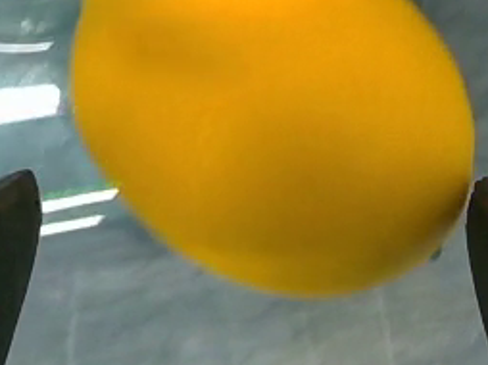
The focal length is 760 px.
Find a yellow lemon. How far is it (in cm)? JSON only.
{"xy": [269, 100], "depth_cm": 12.9}
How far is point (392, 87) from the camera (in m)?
0.133
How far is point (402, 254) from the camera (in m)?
0.142
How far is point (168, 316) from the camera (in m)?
0.215
